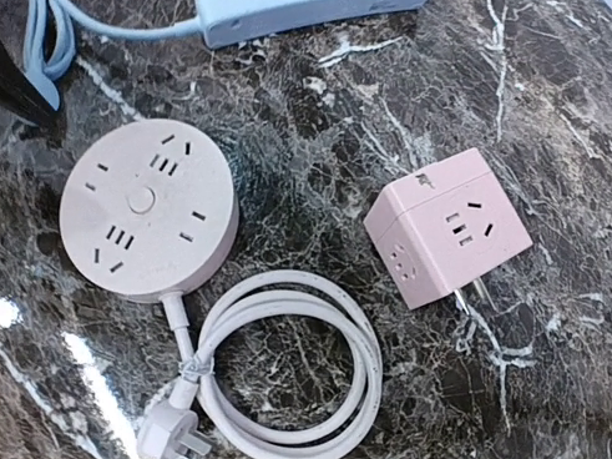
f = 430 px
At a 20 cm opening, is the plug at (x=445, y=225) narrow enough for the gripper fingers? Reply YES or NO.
YES.
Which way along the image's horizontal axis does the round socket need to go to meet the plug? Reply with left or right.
Right.
